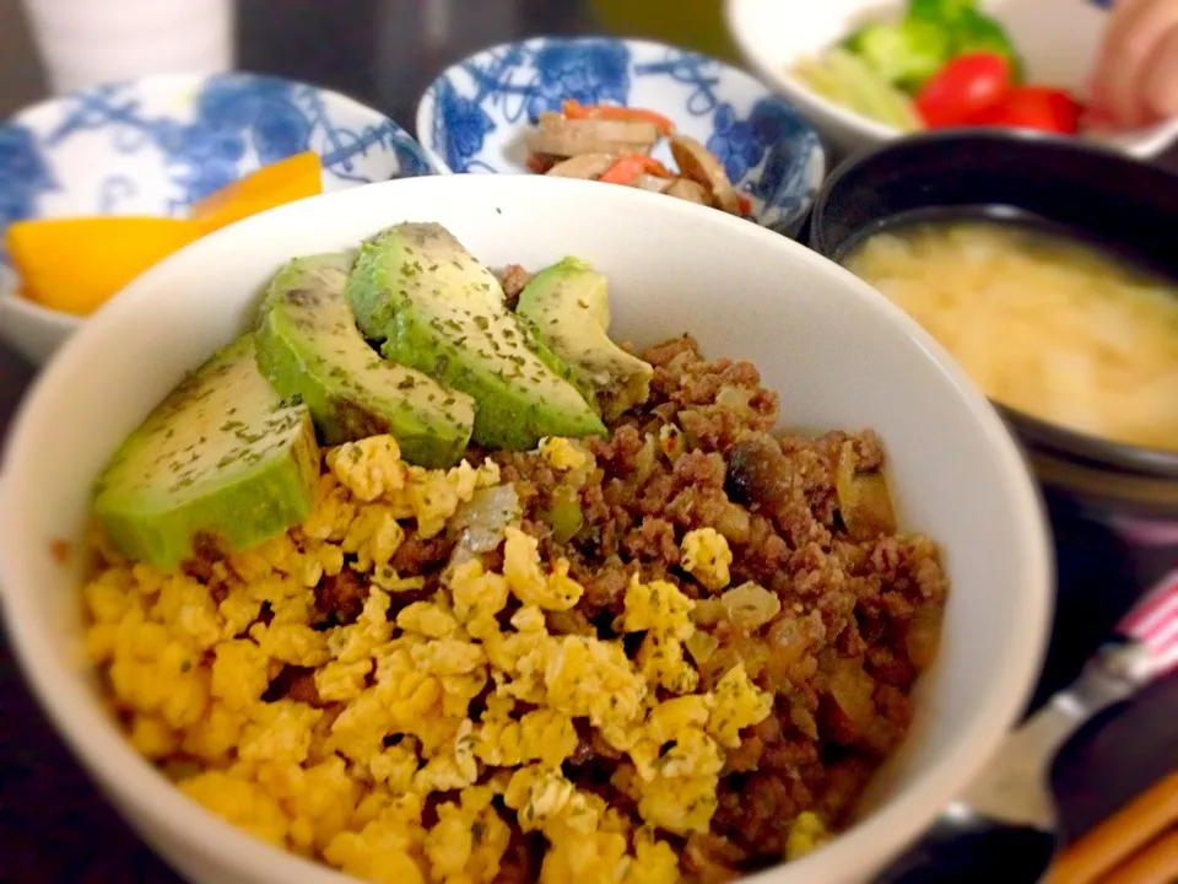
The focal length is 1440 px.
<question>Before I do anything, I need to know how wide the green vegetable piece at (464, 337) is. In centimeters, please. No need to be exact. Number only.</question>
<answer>2</answer>
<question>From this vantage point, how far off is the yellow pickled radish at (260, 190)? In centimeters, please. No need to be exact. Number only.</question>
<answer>31</answer>
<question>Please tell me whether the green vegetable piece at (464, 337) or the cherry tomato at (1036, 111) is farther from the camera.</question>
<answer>cherry tomato</answer>
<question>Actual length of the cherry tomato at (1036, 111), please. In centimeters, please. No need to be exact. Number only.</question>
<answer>3</answer>
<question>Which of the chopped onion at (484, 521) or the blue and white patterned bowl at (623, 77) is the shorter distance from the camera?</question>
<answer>chopped onion</answer>
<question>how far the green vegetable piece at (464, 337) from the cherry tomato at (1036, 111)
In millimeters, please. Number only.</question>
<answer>253</answer>
